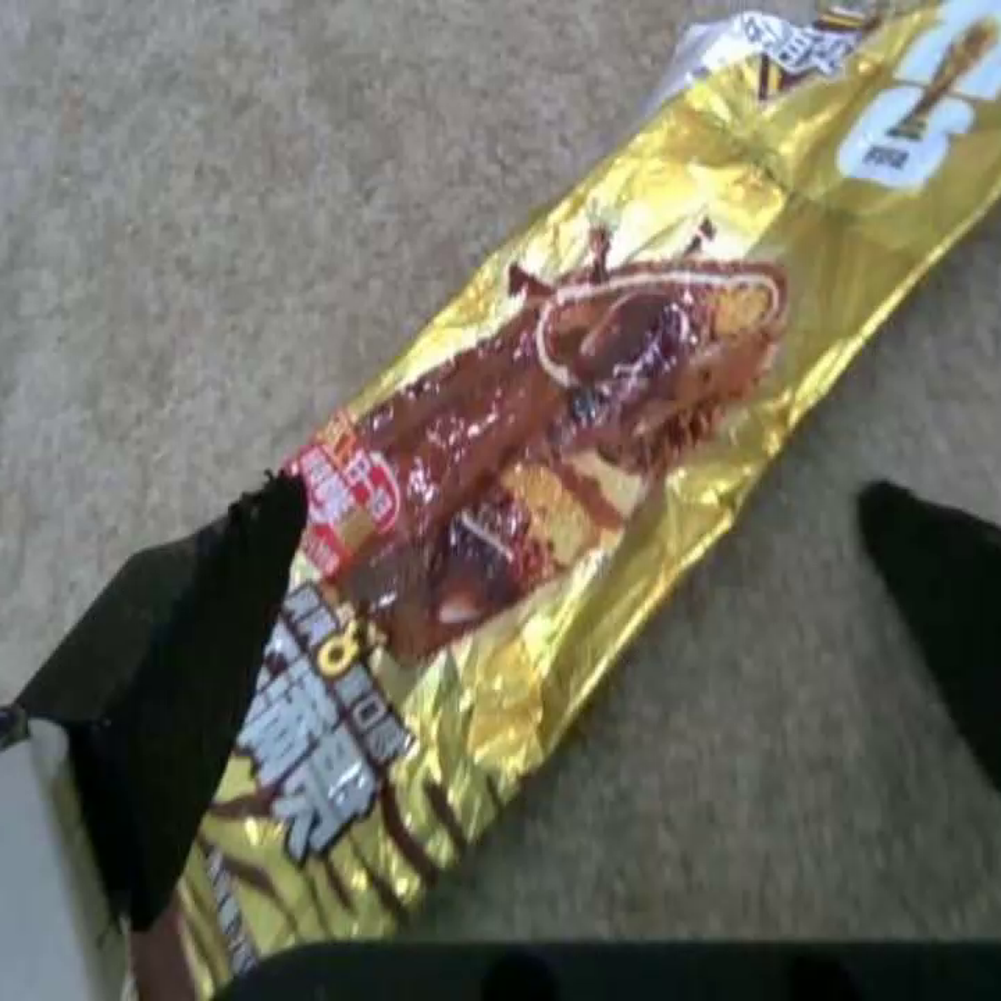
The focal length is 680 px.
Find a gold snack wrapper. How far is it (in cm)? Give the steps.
Position in the image: (522, 488)
Edges: (449, 305), (721, 533)
Apparent span = √((721 - 449)² + (533 - 305)²) = 355 px
Real span ≈ 6.9 cm
Distance = focal length × real span / apparent span = 680 × 6.9 / 355 = 13.2 cm
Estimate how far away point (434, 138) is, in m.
0.168
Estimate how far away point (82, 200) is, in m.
0.196
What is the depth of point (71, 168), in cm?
20.1
